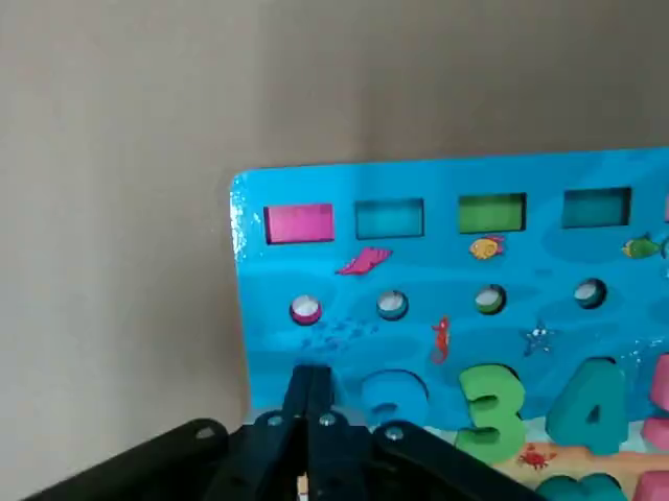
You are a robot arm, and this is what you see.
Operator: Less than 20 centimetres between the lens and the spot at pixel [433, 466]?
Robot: Yes.
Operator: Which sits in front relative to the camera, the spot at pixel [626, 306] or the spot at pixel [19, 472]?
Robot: spot at pixel [626, 306]
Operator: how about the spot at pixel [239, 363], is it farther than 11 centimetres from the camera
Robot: Yes.
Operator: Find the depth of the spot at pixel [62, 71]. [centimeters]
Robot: 14.3
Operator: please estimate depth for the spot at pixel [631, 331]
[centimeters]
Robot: 14.2
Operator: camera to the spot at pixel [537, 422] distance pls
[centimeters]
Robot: 14.7
